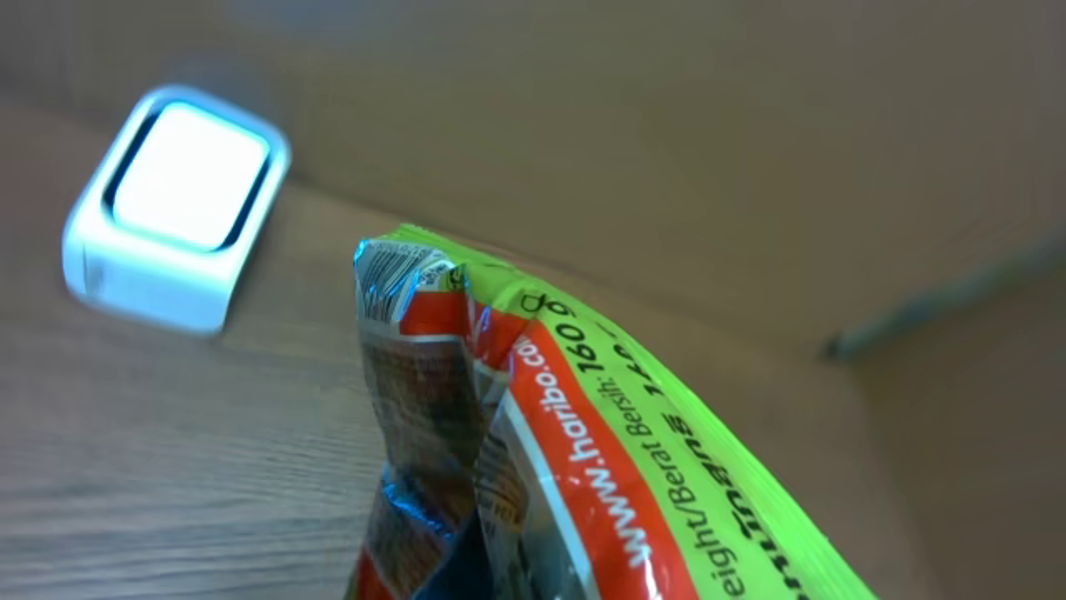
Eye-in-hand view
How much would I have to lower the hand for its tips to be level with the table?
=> 29.1 centimeters
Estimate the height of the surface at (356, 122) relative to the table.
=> 7.9 centimeters
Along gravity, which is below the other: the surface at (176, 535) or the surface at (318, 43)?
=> the surface at (176, 535)
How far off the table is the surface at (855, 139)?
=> 23.7 centimeters
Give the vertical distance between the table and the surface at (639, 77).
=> 20.5 centimeters
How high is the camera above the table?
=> 37.9 centimeters
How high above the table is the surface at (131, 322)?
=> 0.0 centimeters
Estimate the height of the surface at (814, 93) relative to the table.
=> 25.2 centimeters
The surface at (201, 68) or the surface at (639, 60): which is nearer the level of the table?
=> the surface at (201, 68)
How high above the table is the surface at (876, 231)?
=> 17.2 centimeters
